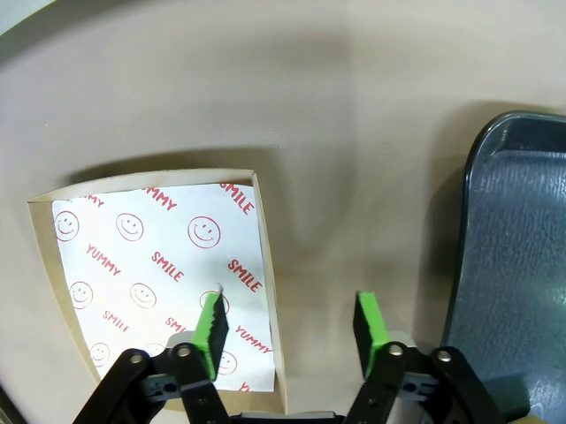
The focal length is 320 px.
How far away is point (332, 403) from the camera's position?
193 millimetres

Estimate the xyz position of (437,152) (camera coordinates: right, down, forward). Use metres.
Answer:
(0.072, -0.032, 0.140)

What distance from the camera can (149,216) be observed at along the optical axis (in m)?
0.155

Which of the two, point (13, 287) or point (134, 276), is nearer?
point (134, 276)

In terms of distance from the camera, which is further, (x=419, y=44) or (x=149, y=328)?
(x=149, y=328)

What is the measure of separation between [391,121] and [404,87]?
18 millimetres

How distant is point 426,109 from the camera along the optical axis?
0.134m

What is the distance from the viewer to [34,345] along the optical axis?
0.689 ft

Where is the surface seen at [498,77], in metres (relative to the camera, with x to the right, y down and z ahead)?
(0.106, -0.071, 0.125)

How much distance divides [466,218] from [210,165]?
0.120m

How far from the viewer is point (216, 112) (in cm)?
14.1

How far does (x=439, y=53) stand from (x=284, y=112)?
8.0 centimetres

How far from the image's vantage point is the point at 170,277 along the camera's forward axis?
0.165 metres

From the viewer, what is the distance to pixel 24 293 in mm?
190

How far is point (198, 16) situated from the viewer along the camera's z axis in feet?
0.417

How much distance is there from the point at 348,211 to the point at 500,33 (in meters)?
0.125

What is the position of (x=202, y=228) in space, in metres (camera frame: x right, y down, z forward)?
(-0.042, 0.004, 0.155)

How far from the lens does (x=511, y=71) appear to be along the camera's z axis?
123 mm

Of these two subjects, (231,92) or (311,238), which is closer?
(231,92)

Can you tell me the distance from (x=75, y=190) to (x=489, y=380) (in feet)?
0.955

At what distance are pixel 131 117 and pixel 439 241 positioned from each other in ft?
0.560
